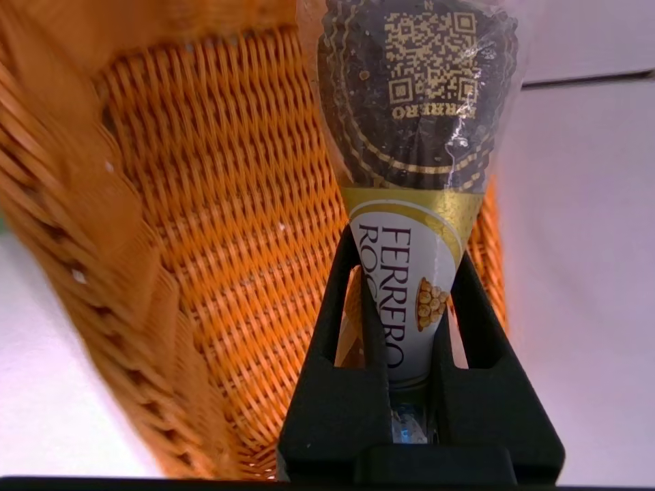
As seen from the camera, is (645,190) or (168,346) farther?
(645,190)

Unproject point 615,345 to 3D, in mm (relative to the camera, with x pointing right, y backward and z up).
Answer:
(152, -223, -53)

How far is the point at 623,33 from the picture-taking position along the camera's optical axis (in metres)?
0.162

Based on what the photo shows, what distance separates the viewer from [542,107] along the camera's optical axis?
19.9 cm

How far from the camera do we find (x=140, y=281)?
15.5 centimetres

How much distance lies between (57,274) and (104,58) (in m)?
0.101

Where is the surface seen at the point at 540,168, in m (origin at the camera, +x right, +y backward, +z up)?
(0.106, -0.213, 0.038)

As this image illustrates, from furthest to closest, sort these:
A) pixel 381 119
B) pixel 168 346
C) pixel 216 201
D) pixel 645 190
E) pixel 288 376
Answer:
pixel 288 376, pixel 216 201, pixel 645 190, pixel 168 346, pixel 381 119

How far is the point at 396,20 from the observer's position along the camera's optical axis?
2.72 inches

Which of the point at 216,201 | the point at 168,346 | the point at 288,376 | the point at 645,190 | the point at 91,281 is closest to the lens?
the point at 91,281

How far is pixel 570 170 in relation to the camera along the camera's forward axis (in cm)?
20.2

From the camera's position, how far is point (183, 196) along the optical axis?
21.1 cm

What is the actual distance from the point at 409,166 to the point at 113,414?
0.219 metres

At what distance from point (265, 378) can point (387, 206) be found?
0.202 meters

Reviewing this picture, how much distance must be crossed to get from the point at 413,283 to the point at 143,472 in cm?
23.1

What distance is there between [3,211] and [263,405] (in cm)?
17.7

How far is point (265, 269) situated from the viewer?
0.794 ft

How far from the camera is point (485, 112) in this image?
7.2 centimetres

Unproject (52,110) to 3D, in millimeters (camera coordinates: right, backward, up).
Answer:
(-76, -127, 38)

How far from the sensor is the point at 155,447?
0.145 m

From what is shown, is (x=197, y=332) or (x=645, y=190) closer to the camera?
(x=645, y=190)
